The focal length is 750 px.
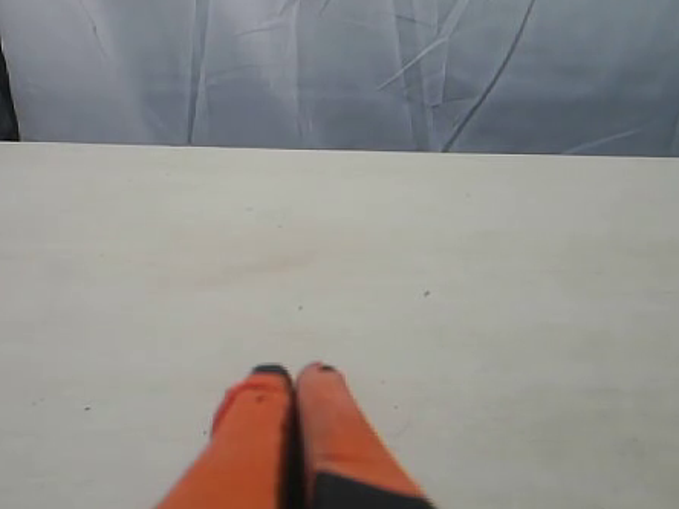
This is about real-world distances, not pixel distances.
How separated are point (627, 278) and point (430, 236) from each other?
134 millimetres

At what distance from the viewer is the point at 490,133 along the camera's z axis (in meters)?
0.829

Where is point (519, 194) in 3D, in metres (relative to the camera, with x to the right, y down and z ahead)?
(0.147, -0.049, 0.629)

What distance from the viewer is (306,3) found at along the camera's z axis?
742mm

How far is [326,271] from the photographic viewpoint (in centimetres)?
51.4

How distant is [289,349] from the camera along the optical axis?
43.9 centimetres

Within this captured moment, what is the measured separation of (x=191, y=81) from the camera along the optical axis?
778 mm

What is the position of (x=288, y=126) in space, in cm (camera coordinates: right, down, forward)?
(-5.6, -14.0, 81.3)

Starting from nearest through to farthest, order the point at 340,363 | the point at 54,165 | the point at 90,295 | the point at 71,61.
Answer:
the point at 340,363, the point at 90,295, the point at 54,165, the point at 71,61

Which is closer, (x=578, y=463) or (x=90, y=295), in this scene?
(x=578, y=463)

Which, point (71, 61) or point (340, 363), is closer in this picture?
point (340, 363)

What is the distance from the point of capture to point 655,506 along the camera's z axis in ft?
1.177

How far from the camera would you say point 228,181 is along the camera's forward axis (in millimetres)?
627

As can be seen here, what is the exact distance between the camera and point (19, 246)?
521 millimetres

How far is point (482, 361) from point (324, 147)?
441 millimetres

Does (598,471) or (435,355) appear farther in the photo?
(435,355)

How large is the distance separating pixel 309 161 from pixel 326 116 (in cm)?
15.8

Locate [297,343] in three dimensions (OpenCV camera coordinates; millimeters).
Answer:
(-25, 52, 444)

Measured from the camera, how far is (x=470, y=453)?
37.9 cm

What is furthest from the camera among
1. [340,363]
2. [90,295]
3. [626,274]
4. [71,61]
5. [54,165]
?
[71,61]

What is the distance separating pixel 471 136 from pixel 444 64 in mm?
90

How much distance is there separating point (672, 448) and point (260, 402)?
1.133 feet

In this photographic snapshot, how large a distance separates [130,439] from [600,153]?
2.098 feet
